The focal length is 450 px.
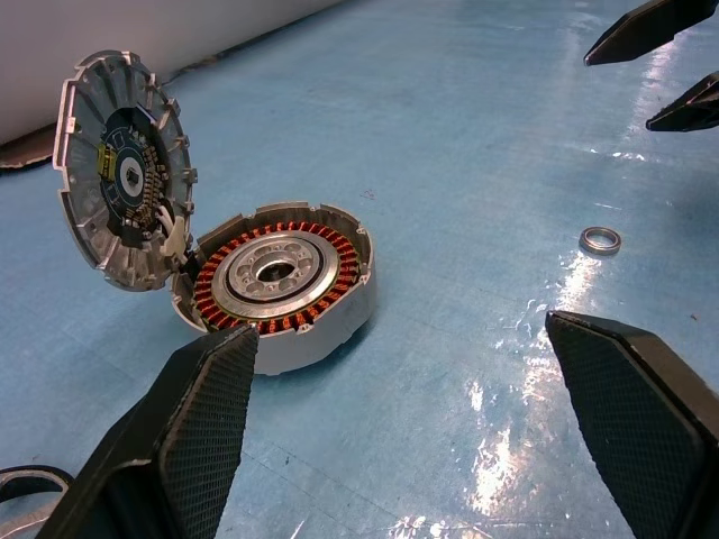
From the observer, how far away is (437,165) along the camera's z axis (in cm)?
28.6

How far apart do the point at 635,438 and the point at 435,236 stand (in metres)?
0.173

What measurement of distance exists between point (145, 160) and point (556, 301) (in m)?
0.188

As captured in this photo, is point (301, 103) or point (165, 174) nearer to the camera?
point (165, 174)

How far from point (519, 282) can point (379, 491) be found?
11.8 centimetres

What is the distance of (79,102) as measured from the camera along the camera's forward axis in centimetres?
13.6

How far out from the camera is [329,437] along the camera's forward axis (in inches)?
6.50

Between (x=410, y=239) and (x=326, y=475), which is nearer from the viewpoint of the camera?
(x=326, y=475)

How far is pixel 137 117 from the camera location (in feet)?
0.541

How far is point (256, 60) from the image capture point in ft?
1.466

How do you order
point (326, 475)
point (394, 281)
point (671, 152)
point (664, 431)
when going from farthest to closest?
point (671, 152) → point (394, 281) → point (326, 475) → point (664, 431)

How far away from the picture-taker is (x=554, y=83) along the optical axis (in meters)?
0.362

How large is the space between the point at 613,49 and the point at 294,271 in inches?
9.17

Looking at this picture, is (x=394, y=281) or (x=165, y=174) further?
(x=394, y=281)

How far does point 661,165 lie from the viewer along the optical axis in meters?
0.272

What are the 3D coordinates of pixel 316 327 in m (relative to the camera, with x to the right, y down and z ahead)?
(-0.017, 0.022, 0.173)

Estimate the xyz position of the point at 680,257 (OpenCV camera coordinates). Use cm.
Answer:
(16.0, -0.7, 21.8)

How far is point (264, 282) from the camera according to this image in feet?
0.614

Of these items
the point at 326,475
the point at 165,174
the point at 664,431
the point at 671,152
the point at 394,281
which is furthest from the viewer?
the point at 671,152

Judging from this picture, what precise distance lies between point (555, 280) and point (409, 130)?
0.528 feet

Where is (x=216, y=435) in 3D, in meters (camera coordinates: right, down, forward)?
(-0.025, 0.029, 0.078)

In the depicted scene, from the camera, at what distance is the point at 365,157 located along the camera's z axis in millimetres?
298

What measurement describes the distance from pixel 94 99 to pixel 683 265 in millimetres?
261
